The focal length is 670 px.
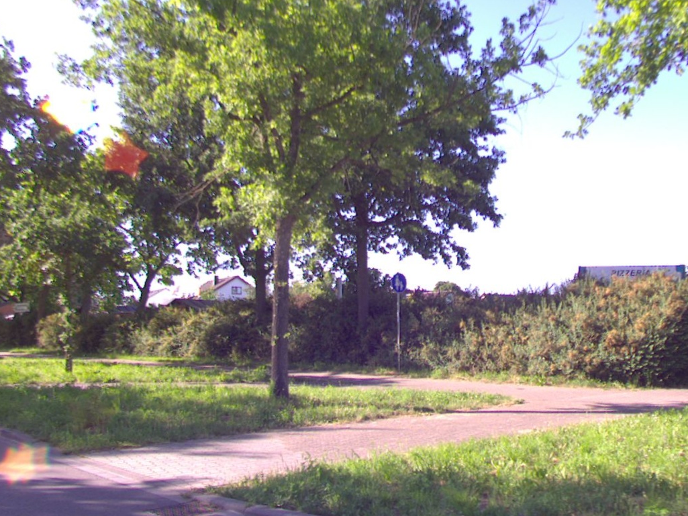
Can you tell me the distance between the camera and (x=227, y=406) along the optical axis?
11621 millimetres

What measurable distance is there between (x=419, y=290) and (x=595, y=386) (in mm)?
8595

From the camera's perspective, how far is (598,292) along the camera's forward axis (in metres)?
16.7

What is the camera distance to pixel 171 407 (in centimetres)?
1187

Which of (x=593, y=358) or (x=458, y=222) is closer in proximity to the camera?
(x=593, y=358)

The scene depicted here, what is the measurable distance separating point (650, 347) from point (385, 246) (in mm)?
11212

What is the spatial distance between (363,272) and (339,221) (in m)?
2.89

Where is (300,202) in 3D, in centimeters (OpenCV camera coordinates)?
(-74, -95, 1218)

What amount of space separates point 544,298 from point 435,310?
374 cm

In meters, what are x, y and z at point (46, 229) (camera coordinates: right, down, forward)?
(-7.54, -0.67, 18.29)

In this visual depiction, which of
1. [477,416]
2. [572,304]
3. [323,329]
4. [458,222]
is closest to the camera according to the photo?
[477,416]

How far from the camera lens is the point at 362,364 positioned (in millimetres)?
21913

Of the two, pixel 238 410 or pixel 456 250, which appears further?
pixel 456 250

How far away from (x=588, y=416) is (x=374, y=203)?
12888 mm

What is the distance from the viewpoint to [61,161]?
2502 cm

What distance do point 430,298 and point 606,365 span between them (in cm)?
785

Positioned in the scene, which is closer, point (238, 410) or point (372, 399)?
point (238, 410)

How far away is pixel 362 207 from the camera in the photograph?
74.2 feet

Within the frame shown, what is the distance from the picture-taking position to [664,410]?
35.1 ft

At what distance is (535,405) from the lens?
12333 mm

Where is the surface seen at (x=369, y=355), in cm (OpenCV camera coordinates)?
(85, 305, 2148)

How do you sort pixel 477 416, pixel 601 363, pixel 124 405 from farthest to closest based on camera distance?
pixel 601 363, pixel 124 405, pixel 477 416

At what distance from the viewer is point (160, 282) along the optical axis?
37.5 meters
